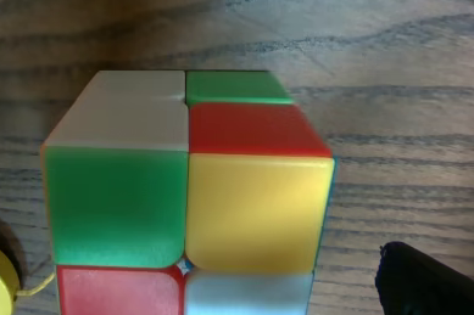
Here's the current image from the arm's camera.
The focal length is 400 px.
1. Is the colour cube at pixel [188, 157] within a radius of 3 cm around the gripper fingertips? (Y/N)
N
